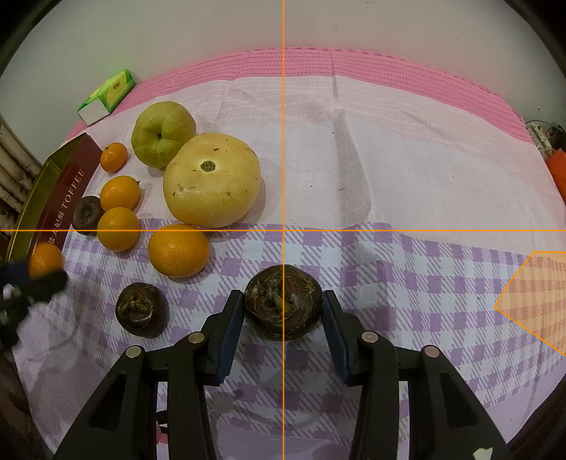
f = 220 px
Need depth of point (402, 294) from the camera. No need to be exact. 11 centimetres
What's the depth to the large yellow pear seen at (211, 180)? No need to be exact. 12 centimetres
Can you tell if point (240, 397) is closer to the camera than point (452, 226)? yes
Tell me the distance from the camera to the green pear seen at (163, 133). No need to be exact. 15 centimetres
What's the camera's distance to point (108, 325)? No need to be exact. 13 centimetres
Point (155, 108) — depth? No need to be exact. 14 centimetres
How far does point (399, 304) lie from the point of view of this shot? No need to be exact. 10 centimetres
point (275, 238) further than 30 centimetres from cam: no
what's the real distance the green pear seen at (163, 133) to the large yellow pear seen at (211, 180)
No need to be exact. 9 centimetres
